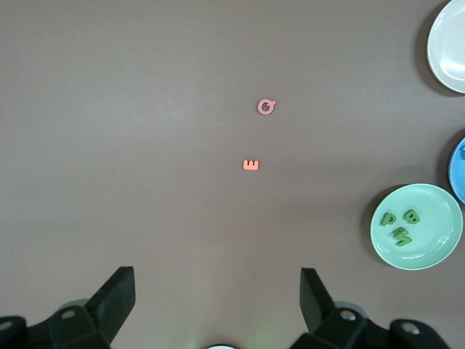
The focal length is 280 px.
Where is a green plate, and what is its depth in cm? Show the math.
Position in the image: (429, 219)
Opposite edges: (416, 184), (416, 269)
Apparent size = 269 - 184 = 85 px
Real size ~ 19.5 cm
Depth = focal length * real size / apparent size = 280 * 19.5 / 85 = 64.2 cm
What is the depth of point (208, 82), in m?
0.606
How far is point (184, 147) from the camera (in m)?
0.629
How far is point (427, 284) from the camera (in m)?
0.659
